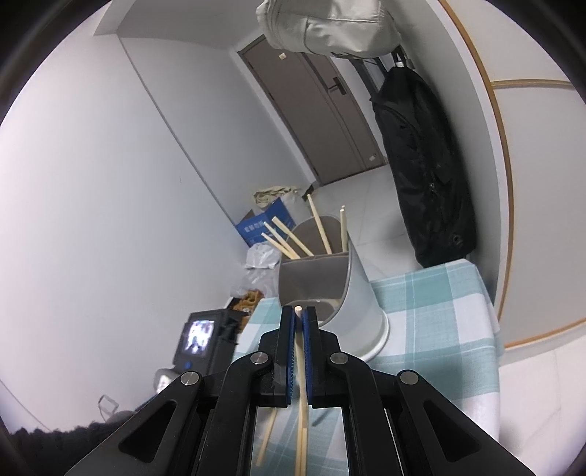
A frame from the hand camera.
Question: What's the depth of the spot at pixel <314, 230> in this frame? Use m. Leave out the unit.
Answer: 0.288

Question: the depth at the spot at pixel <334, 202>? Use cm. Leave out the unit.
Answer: 202.8

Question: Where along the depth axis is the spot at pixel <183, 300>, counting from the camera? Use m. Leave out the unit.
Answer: 1.095

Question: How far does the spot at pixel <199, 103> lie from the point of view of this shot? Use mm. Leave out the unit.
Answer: 1382

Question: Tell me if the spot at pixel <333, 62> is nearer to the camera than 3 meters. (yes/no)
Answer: yes

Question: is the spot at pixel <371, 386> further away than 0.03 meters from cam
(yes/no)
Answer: yes

